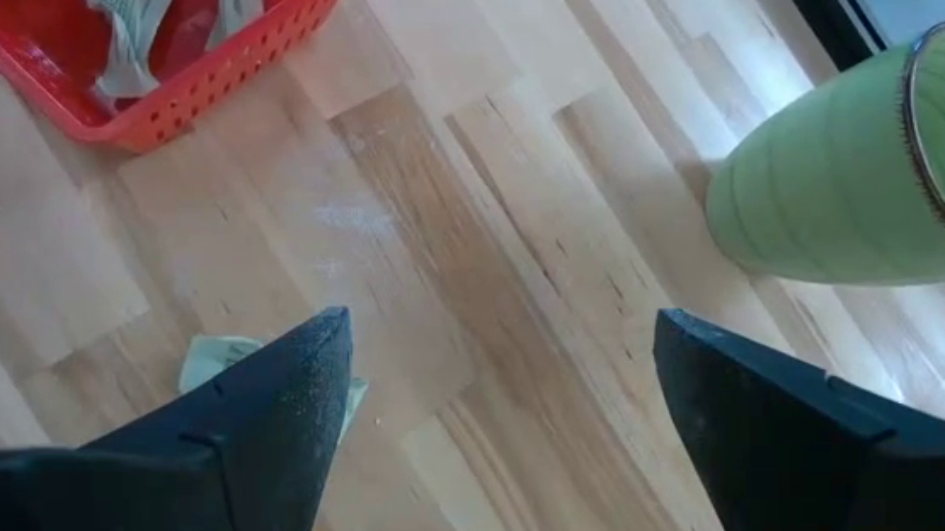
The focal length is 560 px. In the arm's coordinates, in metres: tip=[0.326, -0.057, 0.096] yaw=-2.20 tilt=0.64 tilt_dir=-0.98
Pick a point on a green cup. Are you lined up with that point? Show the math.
Green cup: at (852, 191)
Going straight down, the gripper lands at: (413, 349)
Error right in the image ≈ 0.136 m
Error up in the image ≈ 0.052 m
Image right, in the arm's axes = (cos(yaw), sin(yaw)) = (cos(-2.20), sin(-2.20)) = (-0.589, -0.808)
Image up, in the arm's axes = (-sin(yaw), cos(yaw)) = (0.808, -0.589)
Move = error right * image right + error up * image up = 0.136 * (-0.589, -0.808) + 0.052 * (0.808, -0.589) = (-0.038, -0.141) m
Goal = tip + move = (0.326, -0.057) + (-0.038, -0.141) = (0.288, -0.198) m
Distance to move = sqrt((-0.038)^2 + (-0.141)^2) = 0.146 m
Lined up (within 0.02 m)? 0.146 >= 0.02, so no
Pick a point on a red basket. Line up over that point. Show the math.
Red basket: at (28, 21)
Going straight down, the gripper lands at: (413, 349)
Error right in the image ≈ -0.142 m
Error up in the image ≈ 0.110 m
Image right, in the arm's axes = (cos(yaw), sin(yaw)) = (cos(-2.20), sin(-2.20)) = (-0.589, -0.808)
Image up, in the arm's axes = (-sin(yaw), cos(yaw)) = (0.808, -0.589)
Move = error right * image right + error up * image up = -0.142 * (-0.589, -0.808) + 0.110 * (0.808, -0.589) = (0.173, 0.050) m
Goal = tip + move = (0.326, -0.057) + (0.173, 0.050) = (0.499, -0.007) m
Distance to move = sqrt(0.173^2 + 0.050^2) = 0.180 m
Already lined up (within 0.02 m)? 0.180 >= 0.02, so no
